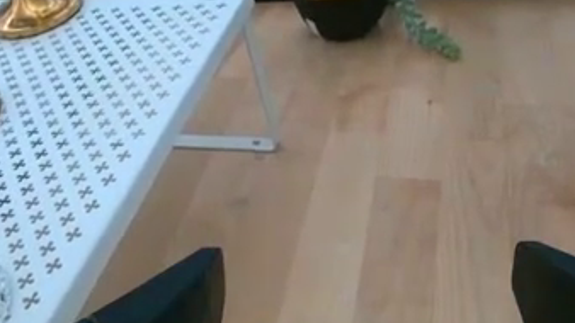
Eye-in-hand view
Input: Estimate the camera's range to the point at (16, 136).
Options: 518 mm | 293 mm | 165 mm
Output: 293 mm
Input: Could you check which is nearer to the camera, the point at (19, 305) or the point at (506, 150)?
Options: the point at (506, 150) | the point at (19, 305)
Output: the point at (19, 305)
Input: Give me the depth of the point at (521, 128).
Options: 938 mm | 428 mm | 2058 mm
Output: 428 mm
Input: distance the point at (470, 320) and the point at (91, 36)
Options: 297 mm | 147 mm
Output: 297 mm
